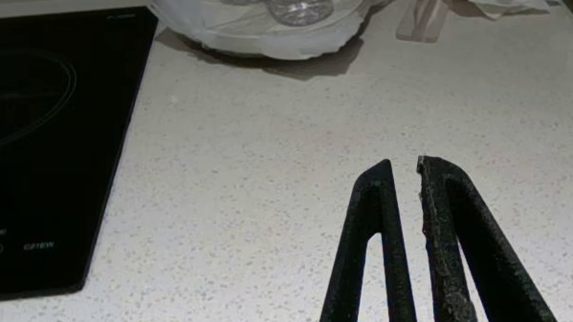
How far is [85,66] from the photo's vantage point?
25.50 inches

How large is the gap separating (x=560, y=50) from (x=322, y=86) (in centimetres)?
24.3

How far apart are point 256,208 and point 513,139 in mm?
217

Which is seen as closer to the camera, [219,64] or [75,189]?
[75,189]

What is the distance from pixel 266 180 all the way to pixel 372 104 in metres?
0.131

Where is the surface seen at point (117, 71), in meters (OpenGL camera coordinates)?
(-0.162, 0.086, -0.633)

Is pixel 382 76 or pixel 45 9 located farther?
pixel 45 9

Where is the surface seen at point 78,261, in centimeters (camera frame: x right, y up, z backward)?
(-13.9, -6.9, -43.7)

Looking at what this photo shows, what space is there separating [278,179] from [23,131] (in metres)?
0.235

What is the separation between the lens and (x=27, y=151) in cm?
54.2

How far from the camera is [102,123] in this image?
1.855 feet

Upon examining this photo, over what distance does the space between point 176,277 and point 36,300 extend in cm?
9.0

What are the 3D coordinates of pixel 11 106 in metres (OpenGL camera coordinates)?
(-0.248, 0.048, -0.601)

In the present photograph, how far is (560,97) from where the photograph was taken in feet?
1.746

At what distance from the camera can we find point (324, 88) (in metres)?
0.581

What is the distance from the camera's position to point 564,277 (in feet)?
1.248

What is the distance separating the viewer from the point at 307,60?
2.049 feet

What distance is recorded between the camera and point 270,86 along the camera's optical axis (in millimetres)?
592

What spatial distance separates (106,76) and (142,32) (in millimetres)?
89

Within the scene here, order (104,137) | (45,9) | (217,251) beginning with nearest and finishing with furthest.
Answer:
(217,251) < (104,137) < (45,9)

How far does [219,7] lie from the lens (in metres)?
0.653

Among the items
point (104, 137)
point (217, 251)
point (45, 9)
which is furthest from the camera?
point (45, 9)

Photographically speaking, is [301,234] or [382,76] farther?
[382,76]
